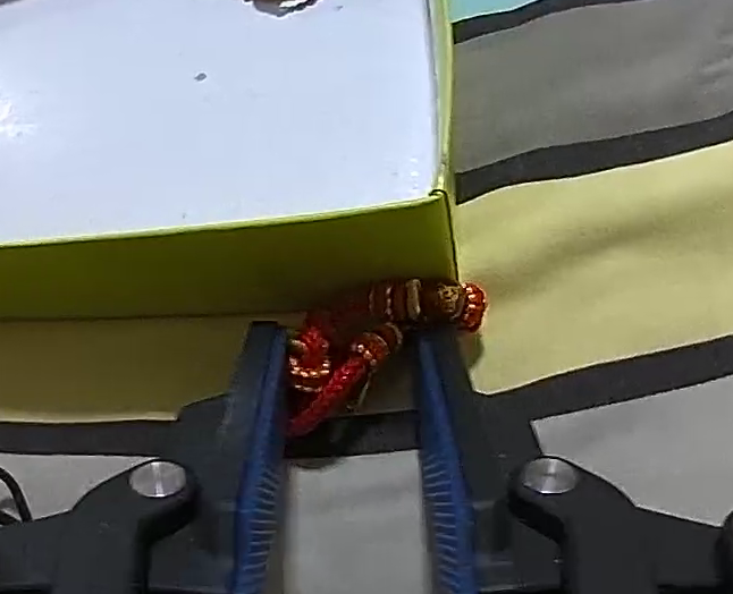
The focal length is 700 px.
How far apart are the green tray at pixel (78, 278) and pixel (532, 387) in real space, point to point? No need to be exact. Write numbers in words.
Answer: nine centimetres
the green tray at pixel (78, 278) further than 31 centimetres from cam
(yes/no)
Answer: no
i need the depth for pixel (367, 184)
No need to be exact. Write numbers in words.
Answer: fifteen centimetres
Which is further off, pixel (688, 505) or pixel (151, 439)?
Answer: pixel (151, 439)
